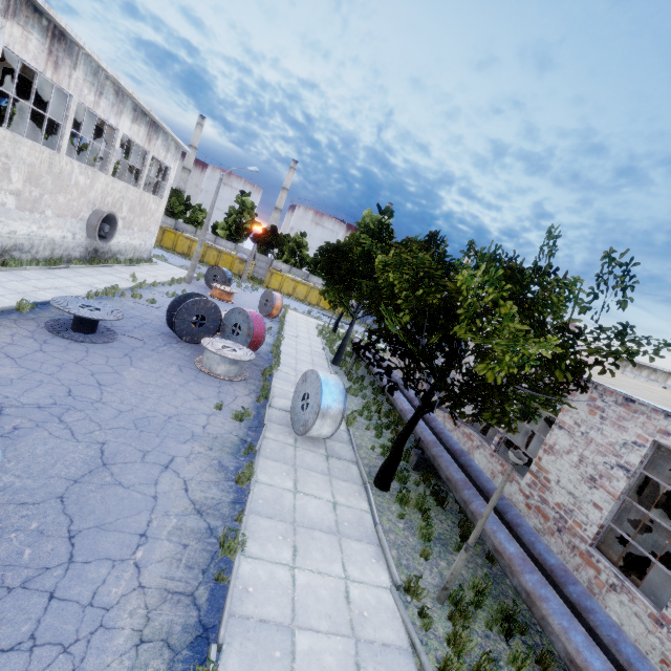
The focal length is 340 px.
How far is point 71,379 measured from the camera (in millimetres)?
8742

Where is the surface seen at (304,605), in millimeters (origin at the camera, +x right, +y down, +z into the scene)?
(-497, 4338, 5391)

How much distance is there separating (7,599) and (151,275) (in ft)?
78.0

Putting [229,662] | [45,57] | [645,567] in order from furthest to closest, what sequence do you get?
1. [45,57]
2. [645,567]
3. [229,662]

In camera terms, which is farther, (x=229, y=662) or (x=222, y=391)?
(x=222, y=391)

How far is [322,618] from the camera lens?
17.4ft

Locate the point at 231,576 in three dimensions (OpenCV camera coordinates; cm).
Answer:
(-164, 377, 526)

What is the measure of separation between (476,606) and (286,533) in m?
4.01

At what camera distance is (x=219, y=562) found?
5.52 m

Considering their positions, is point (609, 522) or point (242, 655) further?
point (609, 522)

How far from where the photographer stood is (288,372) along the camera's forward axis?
51.7ft

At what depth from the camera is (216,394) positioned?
1099 cm

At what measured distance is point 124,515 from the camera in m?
5.66

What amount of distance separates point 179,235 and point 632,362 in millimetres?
45555

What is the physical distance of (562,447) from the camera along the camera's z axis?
10.1 metres

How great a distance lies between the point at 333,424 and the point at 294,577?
4518 mm

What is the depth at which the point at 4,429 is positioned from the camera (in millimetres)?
6395

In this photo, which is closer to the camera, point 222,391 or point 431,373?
point 431,373

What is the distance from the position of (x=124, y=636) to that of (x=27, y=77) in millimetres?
23416

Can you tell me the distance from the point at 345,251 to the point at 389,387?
10.2 metres

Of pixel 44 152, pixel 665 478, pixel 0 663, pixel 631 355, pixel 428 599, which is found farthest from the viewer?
pixel 44 152

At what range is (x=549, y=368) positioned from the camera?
6.37 meters

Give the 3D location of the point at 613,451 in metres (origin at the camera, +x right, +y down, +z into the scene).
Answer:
(7.27, 3.03, 8.77)
